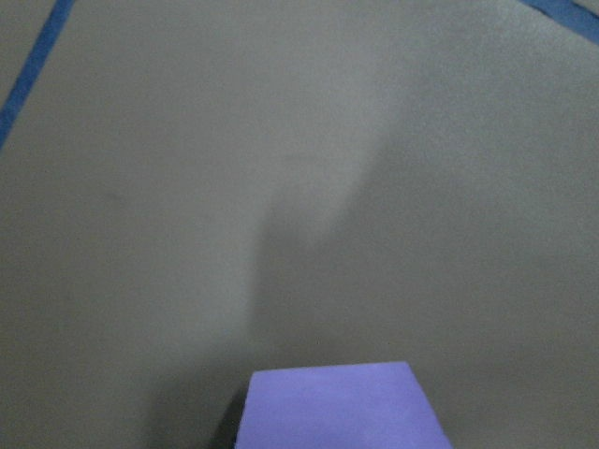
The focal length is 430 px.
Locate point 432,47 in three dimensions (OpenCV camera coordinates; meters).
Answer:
(0.062, -0.083, 0.204)

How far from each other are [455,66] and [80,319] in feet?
0.758

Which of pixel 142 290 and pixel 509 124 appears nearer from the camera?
pixel 509 124

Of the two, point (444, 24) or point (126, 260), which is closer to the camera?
point (444, 24)

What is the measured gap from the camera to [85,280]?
233mm

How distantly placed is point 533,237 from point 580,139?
48 millimetres

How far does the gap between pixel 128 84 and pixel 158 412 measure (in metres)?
0.175

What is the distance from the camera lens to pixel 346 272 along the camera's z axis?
0.701 feet

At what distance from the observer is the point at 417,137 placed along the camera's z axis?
0.207 metres

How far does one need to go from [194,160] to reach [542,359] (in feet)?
0.636

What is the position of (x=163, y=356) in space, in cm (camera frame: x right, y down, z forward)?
(-7.2, 7.0, 22.7)

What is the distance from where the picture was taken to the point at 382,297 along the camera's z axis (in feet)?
0.695

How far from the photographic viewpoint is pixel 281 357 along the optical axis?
0.718ft

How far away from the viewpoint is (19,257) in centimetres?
23.9

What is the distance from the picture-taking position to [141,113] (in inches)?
8.98

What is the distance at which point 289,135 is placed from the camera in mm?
217

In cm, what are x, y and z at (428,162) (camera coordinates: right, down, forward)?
(6.1, -2.9, 20.6)

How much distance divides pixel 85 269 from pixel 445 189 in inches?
7.50

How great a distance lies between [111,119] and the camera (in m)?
0.231

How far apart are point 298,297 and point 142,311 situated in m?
0.083

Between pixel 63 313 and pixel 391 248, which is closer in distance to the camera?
pixel 391 248
